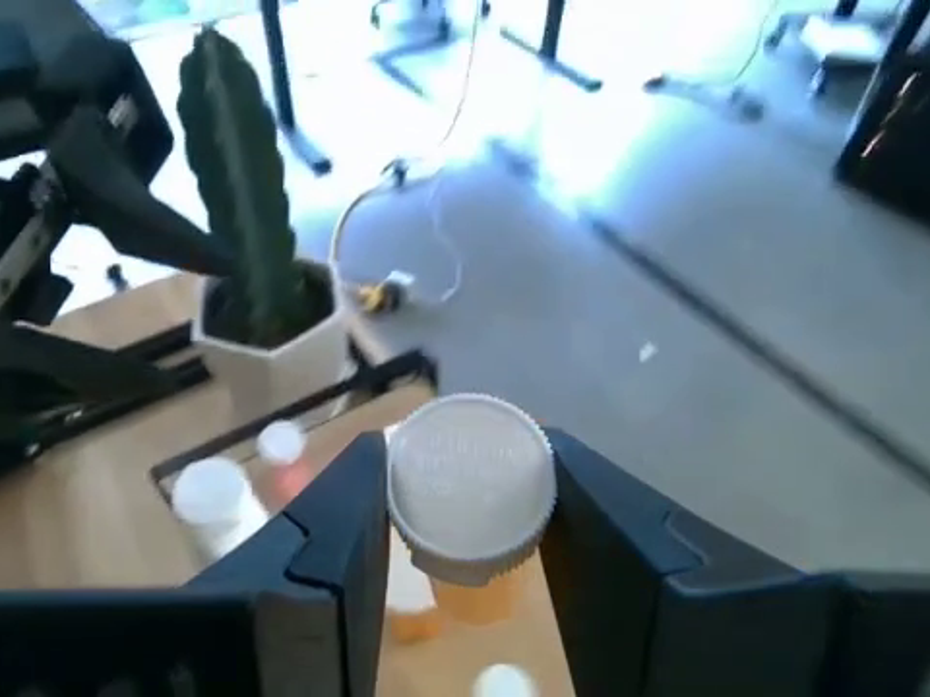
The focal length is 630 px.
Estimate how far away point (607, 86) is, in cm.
286.3
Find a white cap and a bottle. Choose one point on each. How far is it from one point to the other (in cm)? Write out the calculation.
White cap: at (471, 463), depth: about 9.4 cm
Bottle: at (217, 506), depth: about 31.9 cm
Difference across the image: about 12.2 cm
Depth difference = 31.9 - 9.4 = 22.5 cm
Total distance = sqrt(difference across the image^2 + depth difference^2) = sqrt(12.2^2 + 22.5^2) = 25.6 cm
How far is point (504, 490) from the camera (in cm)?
9.1
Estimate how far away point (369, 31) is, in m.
3.29
